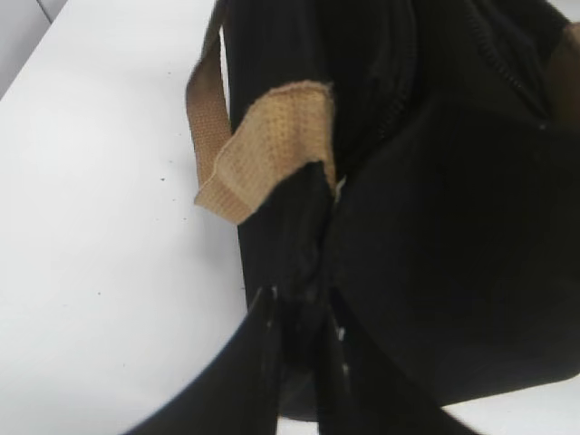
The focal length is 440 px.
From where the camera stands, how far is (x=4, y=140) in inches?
12.40

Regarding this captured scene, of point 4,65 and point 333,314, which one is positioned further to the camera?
point 4,65

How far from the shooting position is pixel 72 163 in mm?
307

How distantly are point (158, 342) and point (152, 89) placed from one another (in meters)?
0.194

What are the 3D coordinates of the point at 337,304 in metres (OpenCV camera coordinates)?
(0.011, 0.024, 0.106)

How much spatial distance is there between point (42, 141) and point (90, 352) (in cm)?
15.8

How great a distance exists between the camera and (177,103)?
1.107 ft

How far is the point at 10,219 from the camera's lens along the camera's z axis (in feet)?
0.927

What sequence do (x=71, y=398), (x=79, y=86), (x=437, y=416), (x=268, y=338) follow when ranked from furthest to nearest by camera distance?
(x=79, y=86) > (x=71, y=398) > (x=268, y=338) > (x=437, y=416)

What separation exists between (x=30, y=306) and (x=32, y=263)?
0.028m

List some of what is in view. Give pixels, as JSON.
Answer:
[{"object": "zipper", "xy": [400, 86]}]

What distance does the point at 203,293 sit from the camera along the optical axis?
0.859ft

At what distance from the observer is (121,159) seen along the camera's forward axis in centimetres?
31.1

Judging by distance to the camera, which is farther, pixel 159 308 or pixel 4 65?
pixel 4 65

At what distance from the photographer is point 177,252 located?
27.5cm

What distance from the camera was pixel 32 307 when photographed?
0.254m

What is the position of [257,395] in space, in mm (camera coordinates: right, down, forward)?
(-6, 31, 72)
